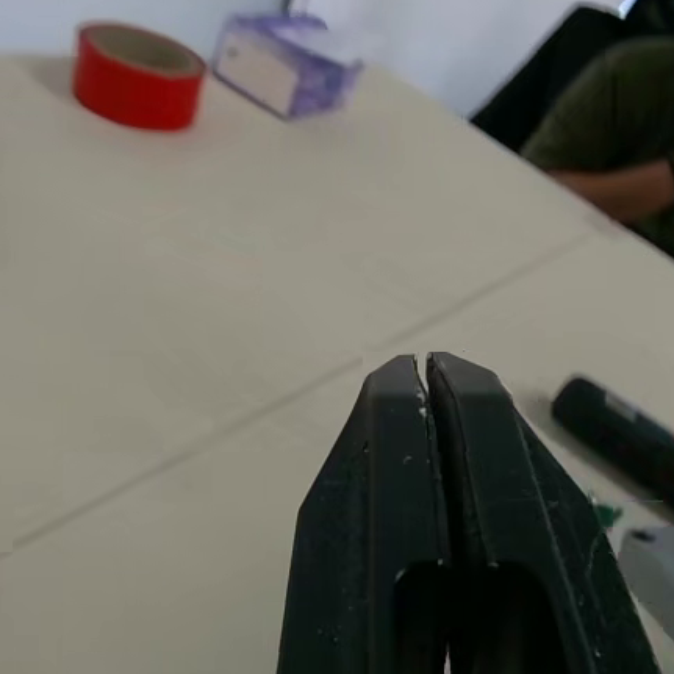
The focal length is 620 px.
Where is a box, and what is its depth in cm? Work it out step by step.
Position in the image: (285, 61)
Endpoints: (227, 25), (349, 96)
Size in pixels = sqrt((349 - 227)^2 + (96 - 25)^2) = 141 px
True size: about 13.0 cm
Distance from the camera = focal length * true size / size in pixels = 620 * 13.0 / 141 = 57.2 cm
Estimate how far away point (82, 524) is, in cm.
22.2
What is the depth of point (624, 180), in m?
0.83
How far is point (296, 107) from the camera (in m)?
0.56
